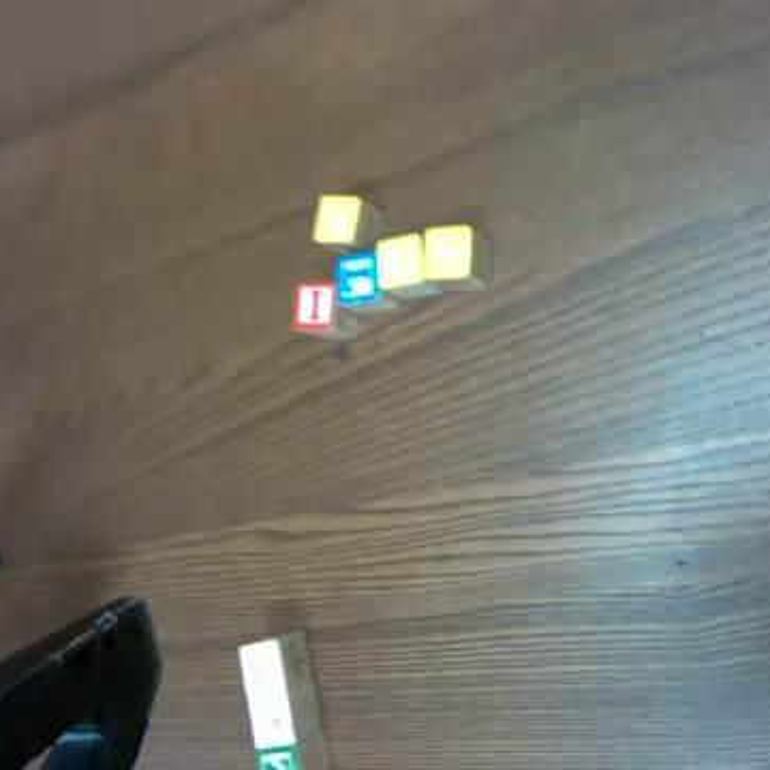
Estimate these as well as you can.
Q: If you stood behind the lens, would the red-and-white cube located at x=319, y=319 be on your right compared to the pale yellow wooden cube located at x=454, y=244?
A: No
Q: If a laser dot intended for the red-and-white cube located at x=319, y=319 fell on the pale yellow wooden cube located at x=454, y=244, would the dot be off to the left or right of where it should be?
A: Right
